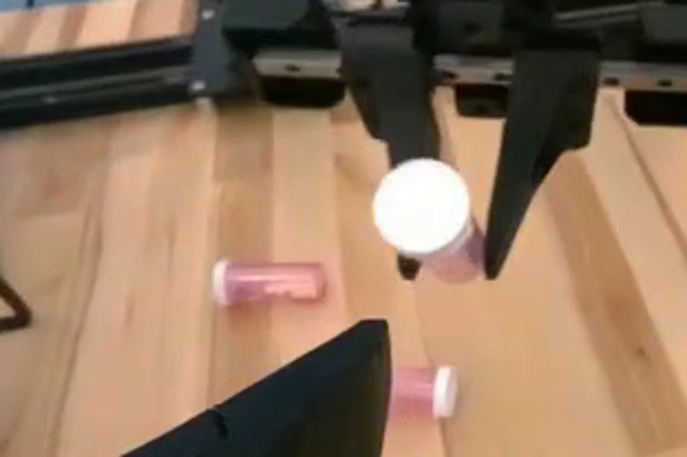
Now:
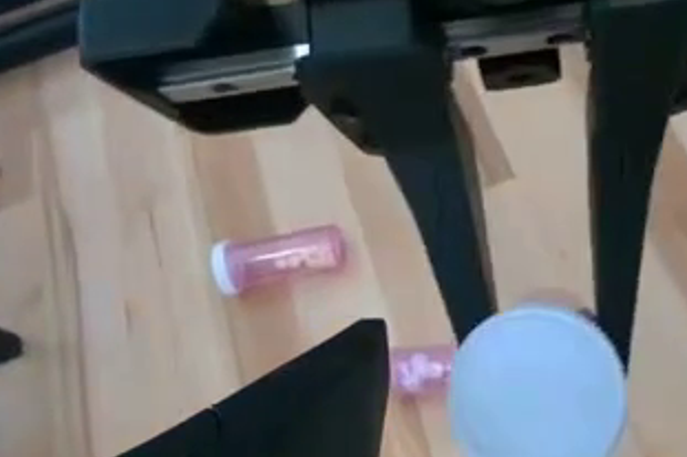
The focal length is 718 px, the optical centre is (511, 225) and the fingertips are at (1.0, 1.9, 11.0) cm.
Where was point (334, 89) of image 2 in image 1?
[361, 71]
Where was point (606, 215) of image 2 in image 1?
[506, 187]
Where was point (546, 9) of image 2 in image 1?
[497, 60]
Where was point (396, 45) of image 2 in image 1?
[403, 46]
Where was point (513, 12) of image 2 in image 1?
[477, 56]
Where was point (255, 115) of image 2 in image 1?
[306, 99]
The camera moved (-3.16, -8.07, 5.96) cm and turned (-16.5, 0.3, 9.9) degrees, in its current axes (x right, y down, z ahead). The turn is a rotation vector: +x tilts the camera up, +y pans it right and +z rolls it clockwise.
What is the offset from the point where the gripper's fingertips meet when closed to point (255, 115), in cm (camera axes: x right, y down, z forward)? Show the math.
Same point in image 1: (306, 99)
Lens distortion: small
Corrected for the turn = (306, 99) rotated by (16.5, -0.3, -9.9) degrees = (244, -88)
Disparity in y = -88 - 115 = -203 px
Pixels from centre = -88 - 225 = -313 px
Depth = (focal length × move down - pixels from centre × move ahead) / disparity = (718 × (-8.07) - (-313) × 5.96) / (-203) = (-5794.26 - (-1865.48)) / (-203) = -3928.78 / (-203) = 19.4 cm
Right of the camera = (x - centre x) × depth / focal length = (255 - 511) × 19.4 / 718 = -6.9 cm
Down from the camera = (y - centre y) × depth / focal length = (115 - 225) × 19.4 / 718 = -3.0 cm
Offset = (right, down, depth) - fingertips = (-6.9, -3.0, 19.4) - (1.0, 1.9, 11.0) = (-7.9, -4.9, 8.4) cm
Would closing now pinch that exact spot? no
